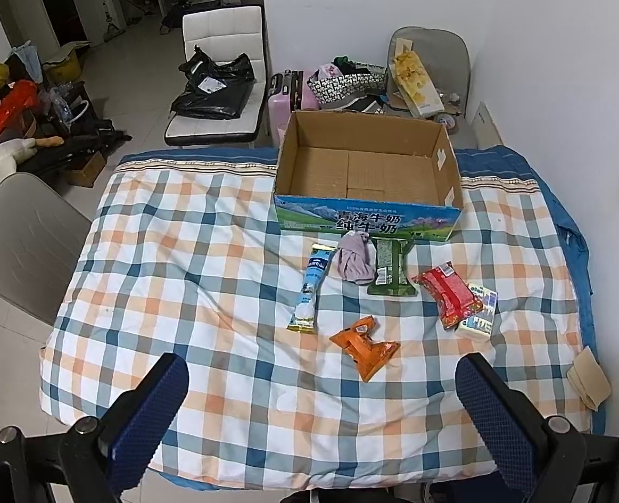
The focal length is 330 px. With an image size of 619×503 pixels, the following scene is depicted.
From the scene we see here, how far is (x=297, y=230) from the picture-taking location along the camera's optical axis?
2.070 ft

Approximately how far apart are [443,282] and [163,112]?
2308 mm

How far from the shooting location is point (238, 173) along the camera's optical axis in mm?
715

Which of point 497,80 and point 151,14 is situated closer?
point 497,80

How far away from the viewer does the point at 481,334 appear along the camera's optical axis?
19.63 inches

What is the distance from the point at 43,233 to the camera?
30.53 inches

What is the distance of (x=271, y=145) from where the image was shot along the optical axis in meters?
1.477

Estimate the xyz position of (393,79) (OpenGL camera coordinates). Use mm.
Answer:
(369, 771, -1283)

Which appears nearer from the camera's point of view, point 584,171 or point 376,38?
point 584,171

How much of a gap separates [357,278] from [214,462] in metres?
0.391

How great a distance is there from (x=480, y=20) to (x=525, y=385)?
1.435 metres

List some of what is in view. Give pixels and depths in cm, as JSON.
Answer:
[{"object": "pale tissue pack", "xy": [481, 318], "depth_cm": 50.8}, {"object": "long blue-and-white packet", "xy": [310, 287], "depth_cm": 55.4}, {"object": "orange packet", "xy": [364, 345], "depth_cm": 48.2}, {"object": "green packet", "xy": [388, 267], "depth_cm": 54.9}, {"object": "crumpled lilac cloth", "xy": [354, 257], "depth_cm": 56.8}, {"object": "red packet", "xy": [448, 294], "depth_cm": 52.6}]

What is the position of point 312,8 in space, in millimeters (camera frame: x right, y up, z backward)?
(1, 1066, -1146)

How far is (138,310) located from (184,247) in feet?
0.513

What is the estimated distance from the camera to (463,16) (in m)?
1.037

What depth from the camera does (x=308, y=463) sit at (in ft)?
1.383

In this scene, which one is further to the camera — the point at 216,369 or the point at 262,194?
the point at 262,194

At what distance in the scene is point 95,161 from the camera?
5.637 feet
